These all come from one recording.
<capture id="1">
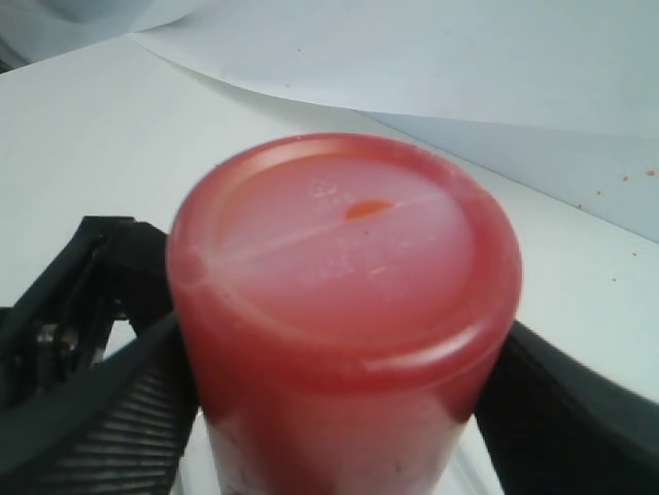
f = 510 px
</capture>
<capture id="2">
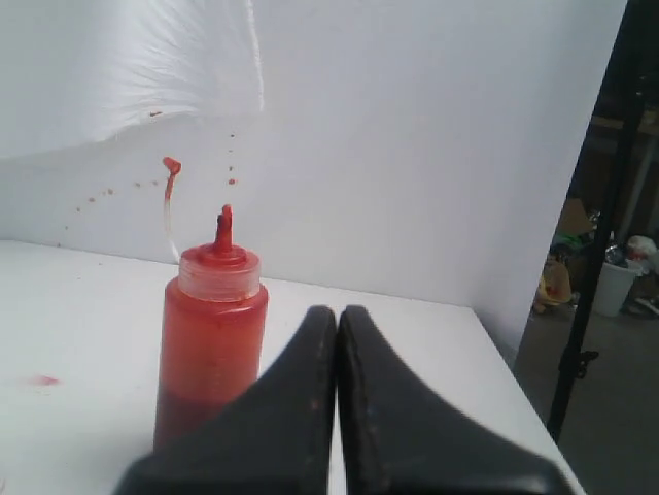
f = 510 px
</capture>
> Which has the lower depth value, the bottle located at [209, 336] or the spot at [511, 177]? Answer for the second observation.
bottle located at [209, 336]
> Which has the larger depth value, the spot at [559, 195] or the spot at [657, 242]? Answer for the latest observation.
spot at [657, 242]
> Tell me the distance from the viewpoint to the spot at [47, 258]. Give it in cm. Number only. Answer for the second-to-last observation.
52.1
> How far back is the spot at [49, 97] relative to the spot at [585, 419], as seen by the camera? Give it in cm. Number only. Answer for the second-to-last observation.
69.6
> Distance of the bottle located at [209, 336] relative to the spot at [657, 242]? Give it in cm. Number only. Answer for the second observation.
384.8
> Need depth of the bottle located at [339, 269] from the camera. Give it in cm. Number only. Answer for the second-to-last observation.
8.4
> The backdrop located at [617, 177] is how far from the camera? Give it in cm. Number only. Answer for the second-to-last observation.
55.9
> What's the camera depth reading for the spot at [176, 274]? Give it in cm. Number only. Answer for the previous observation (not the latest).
8.4
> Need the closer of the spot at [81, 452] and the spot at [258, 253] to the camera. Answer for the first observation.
spot at [81, 452]
